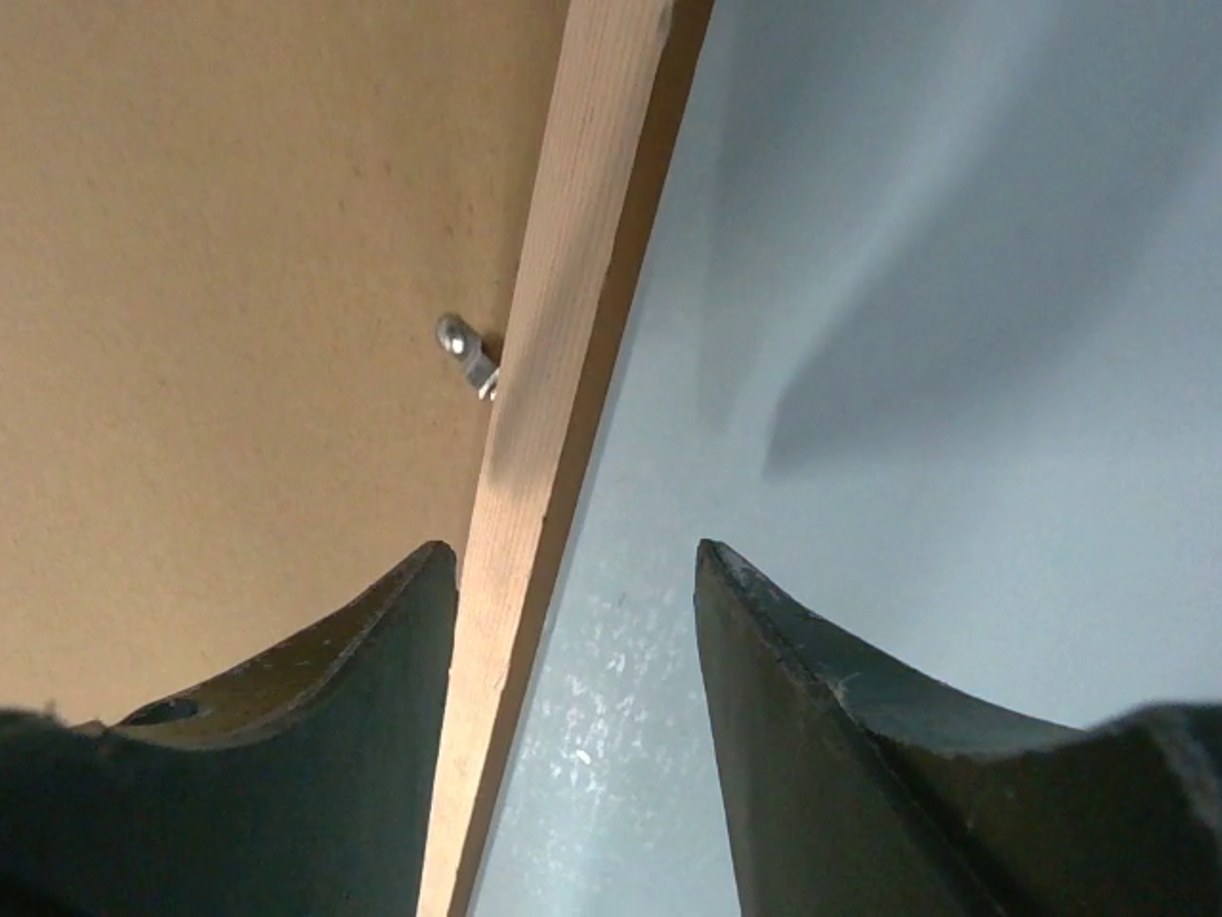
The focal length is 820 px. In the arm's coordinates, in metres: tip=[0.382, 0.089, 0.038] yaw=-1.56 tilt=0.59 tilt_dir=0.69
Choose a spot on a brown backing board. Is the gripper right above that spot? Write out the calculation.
Brown backing board: at (134, 214)
Going straight down, the gripper lands at: (622, 497)
Gap right in the image ≈ -0.113 m
Gap up in the image ≈ 0.051 m
Image right, in the arm's axes = (cos(yaw), sin(yaw)) = (cos(-1.56), sin(-1.56)) = (0.011, -1.000)
Image up, in the arm's axes = (-sin(yaw), cos(yaw)) = (1.000, 0.011)
Move = gap right × image right + gap up × image up = -0.113 × (0.011, -1.000) + 0.051 × (1.000, 0.011) = (0.050, 0.114) m
Goal = tip + move = (0.382, 0.089) + (0.050, 0.114) = (0.432, 0.203) m
Length of the move = √(0.050² + 0.114²) = 0.124 m
Lined up (within 0.02 m)? 0.124 ≥ 0.02, so no
